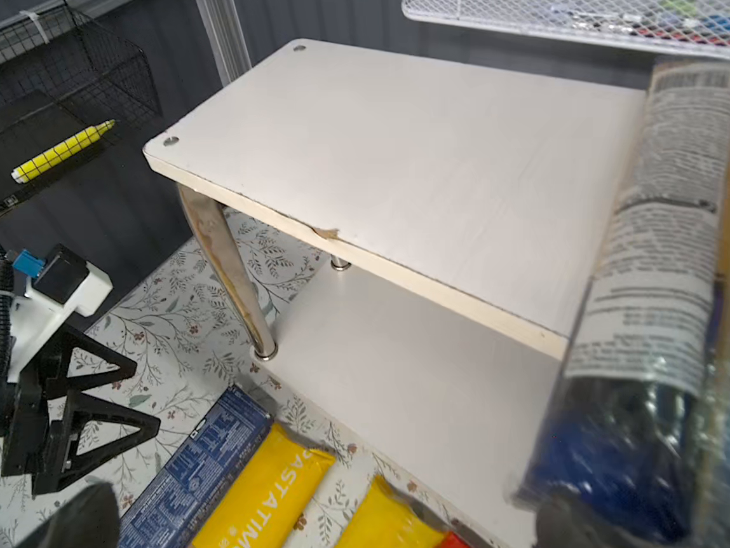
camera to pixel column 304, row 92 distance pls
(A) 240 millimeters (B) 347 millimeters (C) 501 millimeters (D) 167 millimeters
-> (B) 347 millimeters
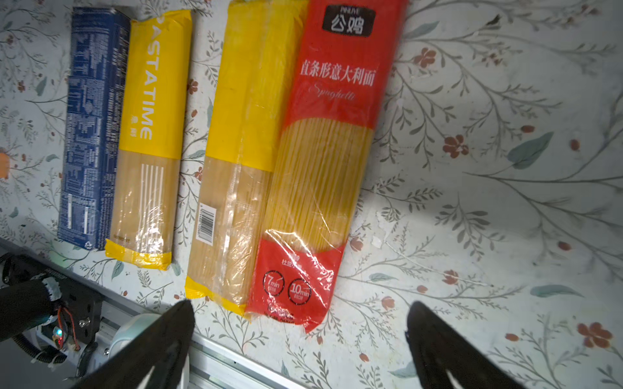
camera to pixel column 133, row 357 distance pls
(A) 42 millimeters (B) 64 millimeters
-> (B) 64 millimeters
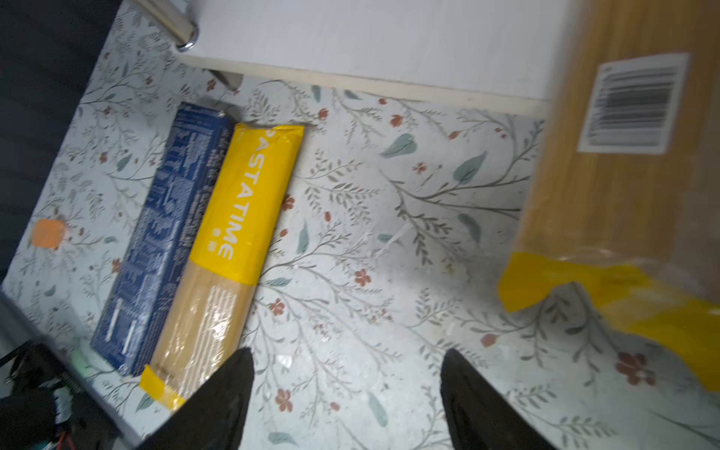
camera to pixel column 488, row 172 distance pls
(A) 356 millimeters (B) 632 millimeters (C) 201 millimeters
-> (C) 201 millimeters
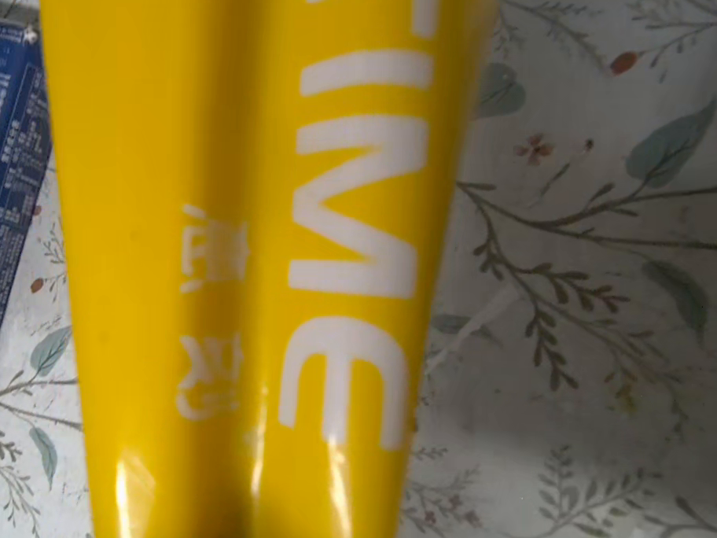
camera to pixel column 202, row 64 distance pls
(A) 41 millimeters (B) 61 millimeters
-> (B) 61 millimeters
